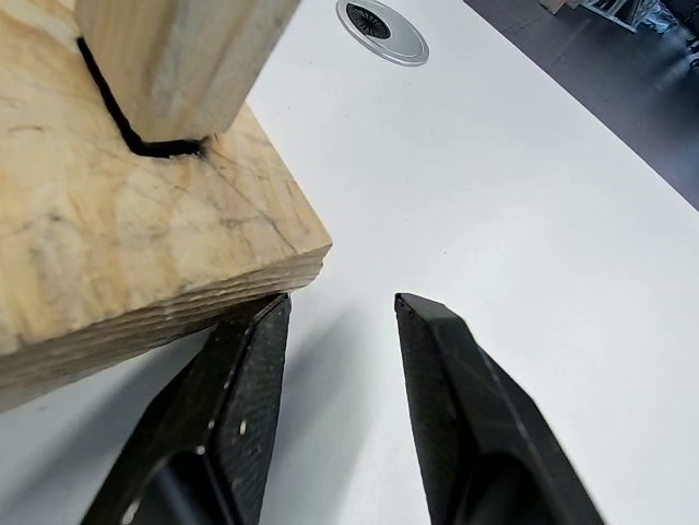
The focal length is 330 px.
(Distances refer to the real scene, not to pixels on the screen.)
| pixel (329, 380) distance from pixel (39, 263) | 0.069 meters |
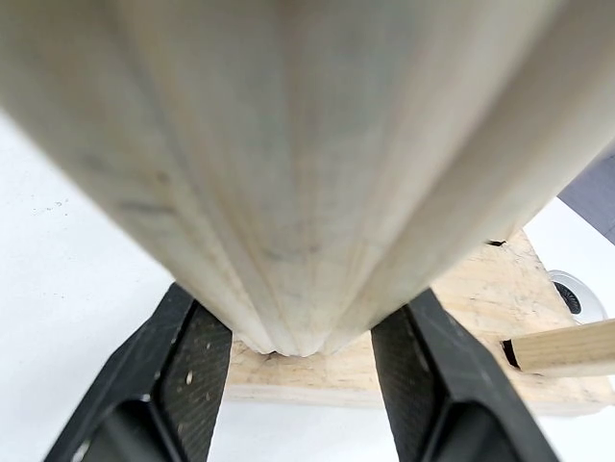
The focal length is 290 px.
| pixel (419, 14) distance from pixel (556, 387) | 0.183 meters |
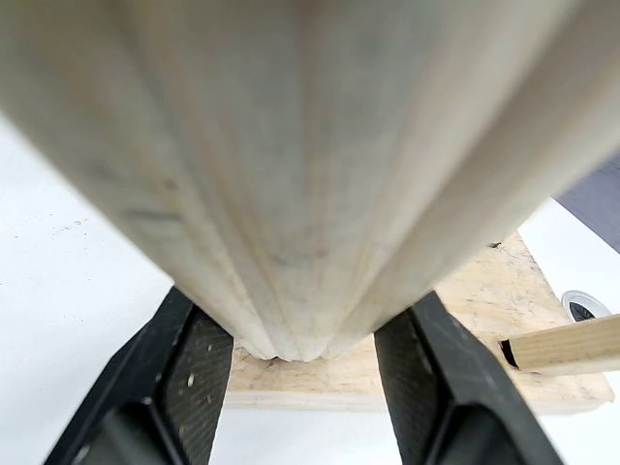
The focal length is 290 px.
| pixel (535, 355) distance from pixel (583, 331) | 0.023 meters |
